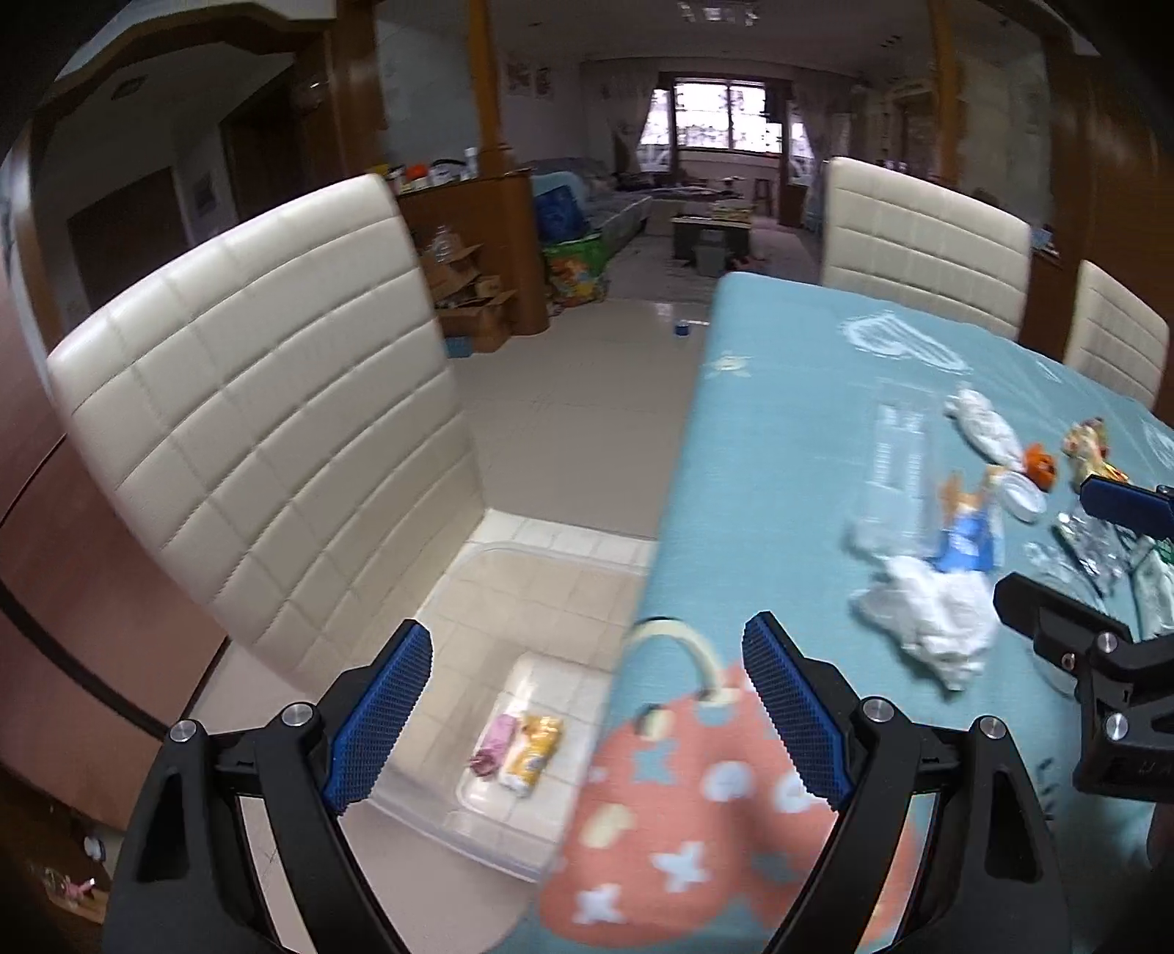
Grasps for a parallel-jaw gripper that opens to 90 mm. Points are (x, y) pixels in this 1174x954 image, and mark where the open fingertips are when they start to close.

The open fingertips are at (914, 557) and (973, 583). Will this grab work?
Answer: No

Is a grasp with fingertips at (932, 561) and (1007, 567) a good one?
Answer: No

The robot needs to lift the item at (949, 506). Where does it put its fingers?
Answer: [[927, 502], [963, 520]]

